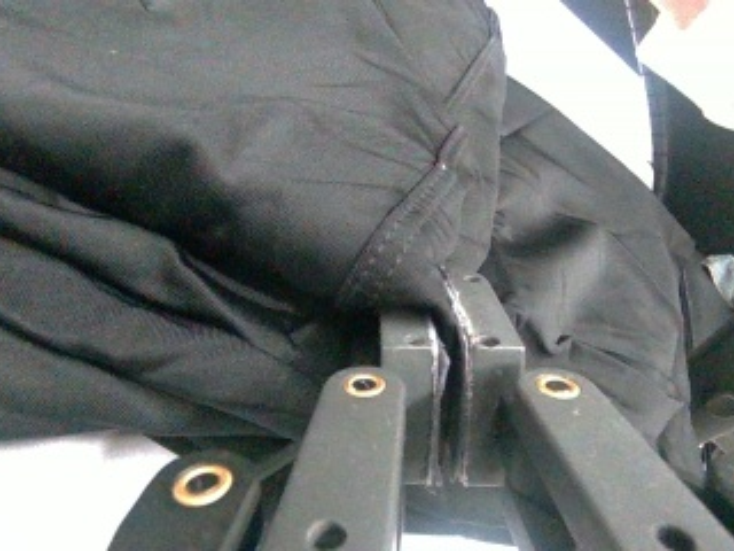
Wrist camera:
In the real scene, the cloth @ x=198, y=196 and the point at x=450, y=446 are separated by 6 centimeters, point to point.
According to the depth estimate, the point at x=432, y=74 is 18 centimeters from the camera.
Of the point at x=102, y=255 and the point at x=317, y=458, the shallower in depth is the point at x=317, y=458.
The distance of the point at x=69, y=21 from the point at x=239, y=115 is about 4 centimeters.
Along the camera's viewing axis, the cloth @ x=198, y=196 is 9 centimeters out.
